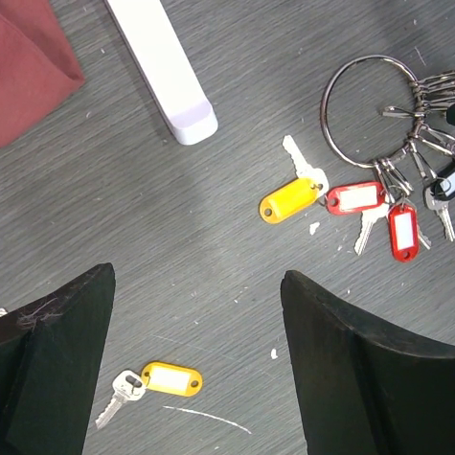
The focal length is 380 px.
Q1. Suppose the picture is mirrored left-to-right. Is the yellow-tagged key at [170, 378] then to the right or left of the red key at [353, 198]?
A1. Right

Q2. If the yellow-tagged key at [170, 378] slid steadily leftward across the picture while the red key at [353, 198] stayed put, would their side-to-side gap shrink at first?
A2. No

